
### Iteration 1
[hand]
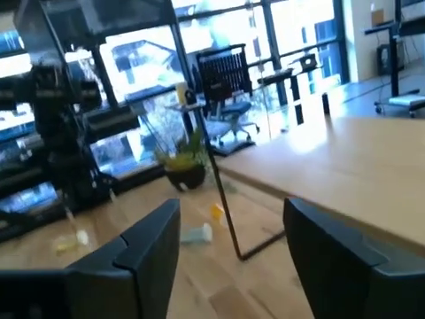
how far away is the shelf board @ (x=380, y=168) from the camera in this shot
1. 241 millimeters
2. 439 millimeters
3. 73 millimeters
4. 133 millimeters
1

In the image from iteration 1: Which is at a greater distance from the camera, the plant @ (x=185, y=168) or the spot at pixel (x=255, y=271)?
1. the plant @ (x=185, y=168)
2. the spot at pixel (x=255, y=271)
1


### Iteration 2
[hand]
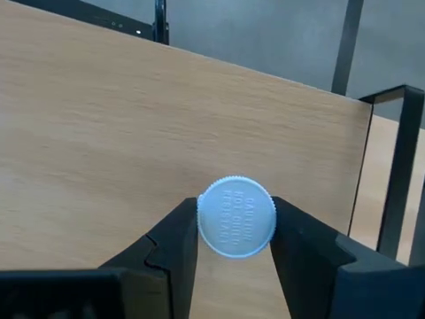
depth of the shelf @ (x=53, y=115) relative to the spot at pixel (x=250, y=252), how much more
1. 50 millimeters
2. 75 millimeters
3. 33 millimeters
1

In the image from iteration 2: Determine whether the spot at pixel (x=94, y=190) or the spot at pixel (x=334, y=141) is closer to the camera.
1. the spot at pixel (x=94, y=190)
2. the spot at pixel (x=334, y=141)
1

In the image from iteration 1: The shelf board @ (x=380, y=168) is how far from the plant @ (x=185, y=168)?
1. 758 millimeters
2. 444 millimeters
2


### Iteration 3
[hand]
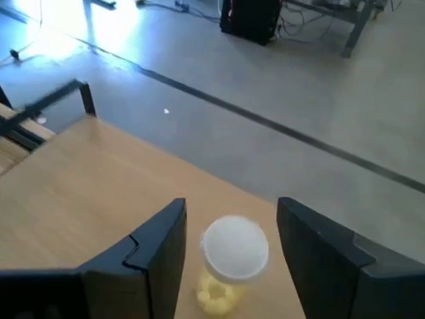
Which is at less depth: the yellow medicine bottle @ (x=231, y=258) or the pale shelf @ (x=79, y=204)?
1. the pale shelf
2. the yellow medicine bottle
2

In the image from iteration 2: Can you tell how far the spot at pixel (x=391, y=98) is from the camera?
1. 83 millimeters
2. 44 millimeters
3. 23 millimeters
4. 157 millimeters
4

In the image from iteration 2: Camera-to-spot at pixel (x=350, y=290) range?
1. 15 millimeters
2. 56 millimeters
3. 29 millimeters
2


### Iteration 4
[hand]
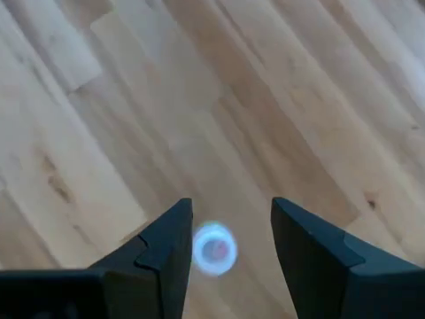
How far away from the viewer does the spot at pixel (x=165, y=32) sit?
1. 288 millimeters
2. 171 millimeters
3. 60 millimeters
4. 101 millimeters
1

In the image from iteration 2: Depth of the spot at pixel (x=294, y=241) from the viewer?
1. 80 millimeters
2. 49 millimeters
1

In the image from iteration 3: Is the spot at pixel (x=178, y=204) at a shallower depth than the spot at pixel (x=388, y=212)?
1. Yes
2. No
1

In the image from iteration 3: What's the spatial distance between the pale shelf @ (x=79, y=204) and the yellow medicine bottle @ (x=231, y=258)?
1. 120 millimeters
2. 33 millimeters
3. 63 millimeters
1

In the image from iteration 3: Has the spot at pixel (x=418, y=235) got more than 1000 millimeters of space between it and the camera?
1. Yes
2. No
1

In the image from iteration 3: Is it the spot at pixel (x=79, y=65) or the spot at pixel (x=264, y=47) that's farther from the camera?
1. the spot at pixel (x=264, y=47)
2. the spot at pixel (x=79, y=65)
1

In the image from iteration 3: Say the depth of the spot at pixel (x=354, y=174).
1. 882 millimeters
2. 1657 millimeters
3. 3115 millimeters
2

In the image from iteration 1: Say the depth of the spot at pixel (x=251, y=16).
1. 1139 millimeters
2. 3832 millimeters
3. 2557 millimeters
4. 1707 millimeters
2

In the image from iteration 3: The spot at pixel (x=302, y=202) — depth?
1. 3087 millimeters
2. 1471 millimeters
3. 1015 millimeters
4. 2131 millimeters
2

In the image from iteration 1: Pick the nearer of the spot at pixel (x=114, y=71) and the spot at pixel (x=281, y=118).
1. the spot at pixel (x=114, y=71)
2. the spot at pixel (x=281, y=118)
1

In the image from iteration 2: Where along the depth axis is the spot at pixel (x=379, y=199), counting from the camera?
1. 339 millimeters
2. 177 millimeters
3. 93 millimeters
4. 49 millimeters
1

